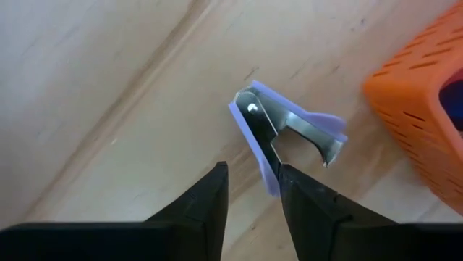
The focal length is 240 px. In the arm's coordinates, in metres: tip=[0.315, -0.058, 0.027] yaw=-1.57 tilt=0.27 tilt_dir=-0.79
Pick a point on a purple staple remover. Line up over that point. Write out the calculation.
Purple staple remover: pixel (264, 112)
Spot straight below the gripper: (244, 160)
Gap right in the picture: about 0.004 m
Gap up in the picture: about 0.029 m
Picture right, in the arm's axes = (cos(yaw), sin(yaw)) = (cos(-1.57), sin(-1.57)) = (0.001, -1.000)
Picture up, in the arm's axes = (-sin(yaw), cos(yaw)) = (1.000, 0.001)
Move = gap right * picture right + gap up * picture up = 0.004 * (0.001, -1.000) + 0.029 * (1.000, 0.001) = (0.029, -0.004) m
Goal = tip + move = (0.315, -0.058) + (0.029, -0.004) = (0.344, -0.062) m
Length of the move = sqrt(0.029^2 + (-0.004)^2) = 0.029 m
Lined up before moving (within 0.02 m)? 0.029 >= 0.02, so no
